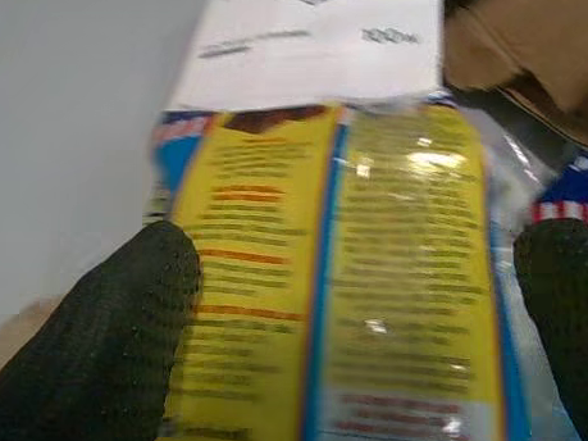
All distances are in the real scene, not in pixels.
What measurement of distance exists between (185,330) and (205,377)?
11 mm

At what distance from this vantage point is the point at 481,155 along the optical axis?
133 millimetres

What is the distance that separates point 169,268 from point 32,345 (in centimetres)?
2.6

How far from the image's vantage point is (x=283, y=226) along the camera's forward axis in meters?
0.124

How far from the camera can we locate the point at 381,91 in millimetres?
152

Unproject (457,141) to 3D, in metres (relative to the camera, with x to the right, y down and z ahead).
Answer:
(0.043, -0.021, 0.135)

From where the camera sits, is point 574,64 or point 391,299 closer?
point 391,299

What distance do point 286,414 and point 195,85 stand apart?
0.113m

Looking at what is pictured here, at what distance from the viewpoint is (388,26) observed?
173mm

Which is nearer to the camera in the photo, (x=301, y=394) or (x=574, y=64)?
(x=301, y=394)

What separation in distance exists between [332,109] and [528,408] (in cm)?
9.0

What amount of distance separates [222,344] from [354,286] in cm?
3.1

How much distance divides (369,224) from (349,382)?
3.7cm

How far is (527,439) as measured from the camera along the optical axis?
0.100m

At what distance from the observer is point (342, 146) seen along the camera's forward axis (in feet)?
0.451

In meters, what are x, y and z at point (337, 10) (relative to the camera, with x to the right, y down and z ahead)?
(0.015, -0.074, 0.182)

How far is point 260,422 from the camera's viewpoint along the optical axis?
104mm

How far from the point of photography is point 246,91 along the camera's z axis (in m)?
0.162

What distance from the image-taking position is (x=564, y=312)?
3.27 inches

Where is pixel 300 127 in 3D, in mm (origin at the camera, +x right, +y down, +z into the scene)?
(2, -26, 144)

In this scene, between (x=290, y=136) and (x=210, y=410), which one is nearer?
(x=210, y=410)
